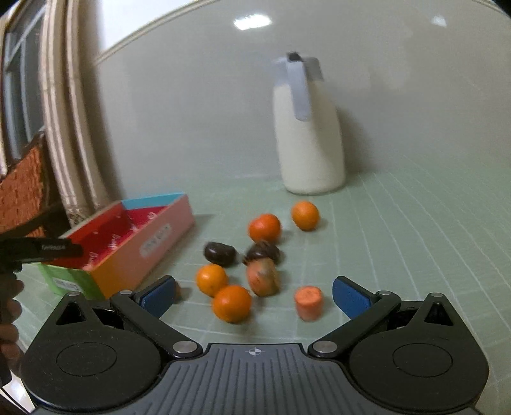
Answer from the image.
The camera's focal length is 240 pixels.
**Question:** Is the box at [139, 238] to the right of the motion-blurred orange fruit at [231, 303] or to the left of it, in the image? Format: JSON
**Answer:** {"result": "left"}

**Question:** Hey, can you tell me if the motion-blurred orange fruit at [231, 303] is wider than 0.044 meters? Format: JSON
**Answer:** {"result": false}

**Question:** Is the motion-blurred orange fruit at [231, 303] at a larger or smaller distance from the camera than the box at [139, 238]? Say farther or closer. Format: JSON
**Answer:** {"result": "closer"}

**Question:** To reach the motion-blurred orange fruit at [231, 303] in this image, which way should the box at [139, 238] go vertically? Format: JSON
**Answer:** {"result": "down"}

